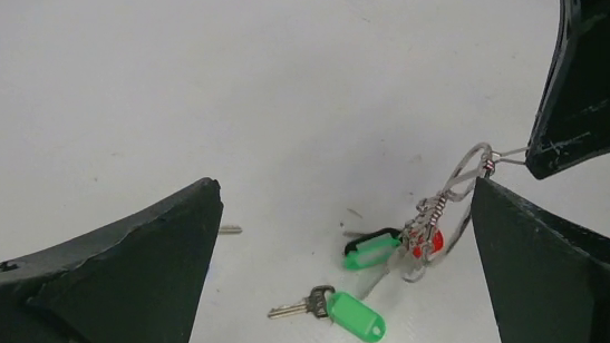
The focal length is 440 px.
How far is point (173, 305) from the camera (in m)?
0.11
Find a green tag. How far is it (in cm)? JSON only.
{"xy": [348, 311], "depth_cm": 32.5}
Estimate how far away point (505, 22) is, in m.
0.58
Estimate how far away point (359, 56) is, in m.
0.50
